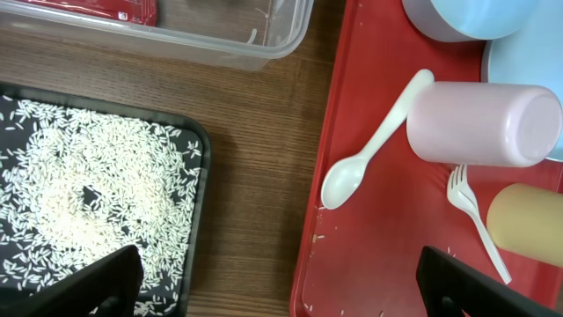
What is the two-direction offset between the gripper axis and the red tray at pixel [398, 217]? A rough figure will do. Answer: Right 116 mm; down 103 mm
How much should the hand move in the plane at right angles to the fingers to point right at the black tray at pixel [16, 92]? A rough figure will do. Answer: Left 198 mm; up 24 mm
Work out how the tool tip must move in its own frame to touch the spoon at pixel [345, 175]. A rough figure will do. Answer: Right 58 mm; down 56 mm; forward 158 mm
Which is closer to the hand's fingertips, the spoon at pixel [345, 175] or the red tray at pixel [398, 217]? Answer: The spoon
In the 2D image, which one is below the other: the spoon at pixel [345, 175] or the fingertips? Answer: The fingertips
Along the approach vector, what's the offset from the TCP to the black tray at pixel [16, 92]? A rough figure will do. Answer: 141 mm
